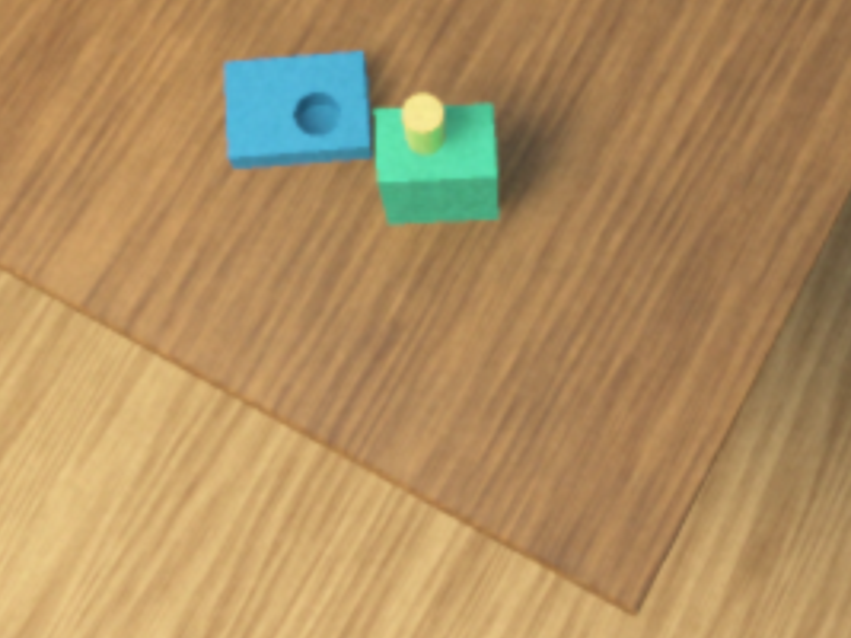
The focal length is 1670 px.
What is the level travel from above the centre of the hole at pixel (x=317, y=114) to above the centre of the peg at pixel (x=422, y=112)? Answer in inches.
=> 2.9
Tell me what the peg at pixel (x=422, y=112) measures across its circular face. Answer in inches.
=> 0.8
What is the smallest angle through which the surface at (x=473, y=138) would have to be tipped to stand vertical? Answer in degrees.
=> 90
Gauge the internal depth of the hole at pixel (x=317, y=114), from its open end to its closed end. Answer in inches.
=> 0.8
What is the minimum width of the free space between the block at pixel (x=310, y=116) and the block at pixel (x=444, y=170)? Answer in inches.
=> 0.3
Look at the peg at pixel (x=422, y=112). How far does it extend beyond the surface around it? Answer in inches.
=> 1.4
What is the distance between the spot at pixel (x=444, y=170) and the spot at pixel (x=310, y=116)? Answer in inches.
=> 5.0
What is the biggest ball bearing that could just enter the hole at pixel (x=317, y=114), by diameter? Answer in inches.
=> 1.1
